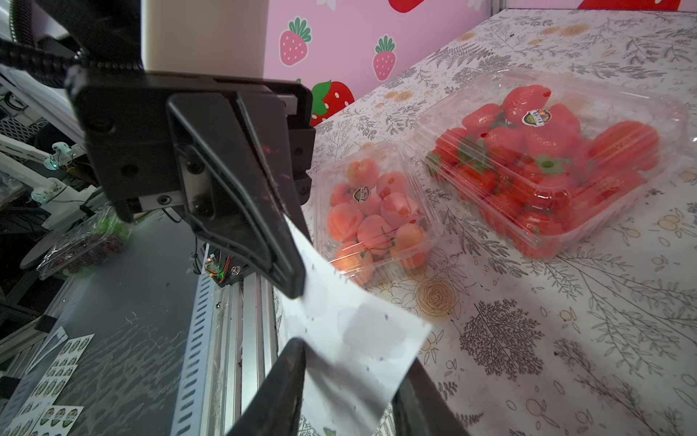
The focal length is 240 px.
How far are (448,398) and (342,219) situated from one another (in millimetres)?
179

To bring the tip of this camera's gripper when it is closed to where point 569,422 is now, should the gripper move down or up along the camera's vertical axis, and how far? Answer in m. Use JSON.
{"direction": "down", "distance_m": 0.081}

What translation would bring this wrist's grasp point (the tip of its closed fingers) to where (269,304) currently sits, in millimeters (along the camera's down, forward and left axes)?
(63, 232, 101)

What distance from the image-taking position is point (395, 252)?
254 millimetres

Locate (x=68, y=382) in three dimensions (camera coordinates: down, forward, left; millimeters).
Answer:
(248, 384, 435)

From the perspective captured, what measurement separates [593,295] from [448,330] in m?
0.118

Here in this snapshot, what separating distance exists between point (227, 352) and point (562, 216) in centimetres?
37.5

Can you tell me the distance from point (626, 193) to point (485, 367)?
0.571ft

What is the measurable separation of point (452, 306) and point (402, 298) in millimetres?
49

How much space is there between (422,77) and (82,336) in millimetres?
836

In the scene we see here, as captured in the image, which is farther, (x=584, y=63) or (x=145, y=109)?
(x=584, y=63)

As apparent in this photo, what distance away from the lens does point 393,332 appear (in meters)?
0.066

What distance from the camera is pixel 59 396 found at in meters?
0.371

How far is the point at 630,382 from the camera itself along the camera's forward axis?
16.5cm

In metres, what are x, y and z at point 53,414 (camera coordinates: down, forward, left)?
(0.271, 0.353, 0.419)

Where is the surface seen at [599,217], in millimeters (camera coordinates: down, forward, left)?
(3, 198, -208)

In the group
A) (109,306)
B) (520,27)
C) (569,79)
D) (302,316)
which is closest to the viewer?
(302,316)

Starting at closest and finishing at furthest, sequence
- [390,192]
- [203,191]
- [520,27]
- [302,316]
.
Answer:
1. [302,316]
2. [203,191]
3. [390,192]
4. [520,27]

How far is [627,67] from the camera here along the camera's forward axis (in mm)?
337

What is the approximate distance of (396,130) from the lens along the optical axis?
0.468 meters

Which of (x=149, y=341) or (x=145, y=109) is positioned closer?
(x=145, y=109)

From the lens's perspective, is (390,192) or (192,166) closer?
(192,166)

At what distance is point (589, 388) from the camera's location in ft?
0.559

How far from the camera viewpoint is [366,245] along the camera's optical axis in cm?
26.7

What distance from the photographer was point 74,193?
3.264 ft

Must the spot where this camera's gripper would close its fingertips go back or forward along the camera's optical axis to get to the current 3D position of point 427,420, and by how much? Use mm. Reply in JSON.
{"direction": "back", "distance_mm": 36}

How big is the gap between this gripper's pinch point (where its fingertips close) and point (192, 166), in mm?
98
